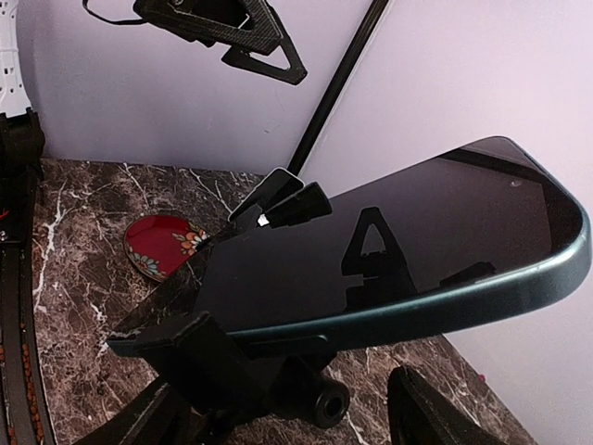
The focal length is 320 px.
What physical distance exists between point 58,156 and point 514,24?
105.1 cm

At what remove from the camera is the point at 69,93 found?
488mm

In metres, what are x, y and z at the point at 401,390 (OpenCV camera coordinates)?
(0.034, 0.050, 0.082)

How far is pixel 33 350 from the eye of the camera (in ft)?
0.80

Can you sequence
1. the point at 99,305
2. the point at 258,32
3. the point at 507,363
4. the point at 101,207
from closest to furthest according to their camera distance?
the point at 258,32
the point at 99,305
the point at 101,207
the point at 507,363

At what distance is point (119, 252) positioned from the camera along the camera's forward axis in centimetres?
42.4

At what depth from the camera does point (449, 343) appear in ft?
1.97

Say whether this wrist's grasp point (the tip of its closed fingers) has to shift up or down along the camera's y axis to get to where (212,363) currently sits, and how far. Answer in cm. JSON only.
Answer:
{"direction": "up", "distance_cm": 2.4}

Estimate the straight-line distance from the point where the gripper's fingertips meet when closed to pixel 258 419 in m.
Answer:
0.28

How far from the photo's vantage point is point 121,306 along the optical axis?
35.5 centimetres

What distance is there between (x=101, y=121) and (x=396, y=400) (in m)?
0.70

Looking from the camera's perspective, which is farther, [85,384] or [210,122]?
[210,122]

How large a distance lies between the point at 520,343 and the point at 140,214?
2.610 ft

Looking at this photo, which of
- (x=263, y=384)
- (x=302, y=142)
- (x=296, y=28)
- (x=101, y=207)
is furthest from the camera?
(x=302, y=142)

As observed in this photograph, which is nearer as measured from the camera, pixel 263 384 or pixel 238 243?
pixel 263 384

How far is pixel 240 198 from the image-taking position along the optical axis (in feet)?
2.36

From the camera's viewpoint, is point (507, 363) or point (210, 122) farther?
point (210, 122)

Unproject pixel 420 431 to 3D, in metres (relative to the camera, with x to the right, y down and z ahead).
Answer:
(0.036, 0.056, 0.068)

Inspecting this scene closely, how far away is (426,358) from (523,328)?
0.23 meters

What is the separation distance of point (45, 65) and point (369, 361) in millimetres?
786

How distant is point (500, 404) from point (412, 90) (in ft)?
2.50

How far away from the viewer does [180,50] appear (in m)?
0.58

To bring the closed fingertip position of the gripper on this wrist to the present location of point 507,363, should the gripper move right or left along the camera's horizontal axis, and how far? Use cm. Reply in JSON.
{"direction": "right", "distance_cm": 47.6}

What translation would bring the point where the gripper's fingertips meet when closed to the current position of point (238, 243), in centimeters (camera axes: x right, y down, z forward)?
(-2.0, -4.4, 3.4)

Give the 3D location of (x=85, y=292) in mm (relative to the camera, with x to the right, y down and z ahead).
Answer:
(-257, 88, 341)

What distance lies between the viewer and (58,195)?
44.7 centimetres

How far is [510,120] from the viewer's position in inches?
21.21
